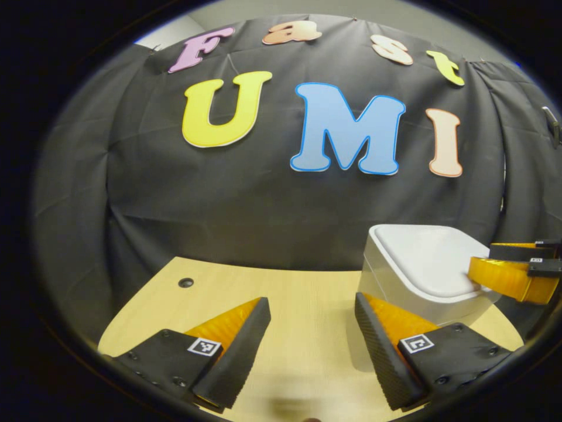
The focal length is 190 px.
Check: the surface at 180,260 nearer than 940 mm to camera? Yes or no?

yes

I'd like the distance from the camera to the surface at 370,140. Report lengths in millimeters. Number only.

502

The surface at 212,269 and the surface at 314,239: distance? Report lengths in millimeters. Number only.

412

Calculate the distance from the surface at 423,305 to the surface at 417,89. Report lengths in millimeters. Number only.

768

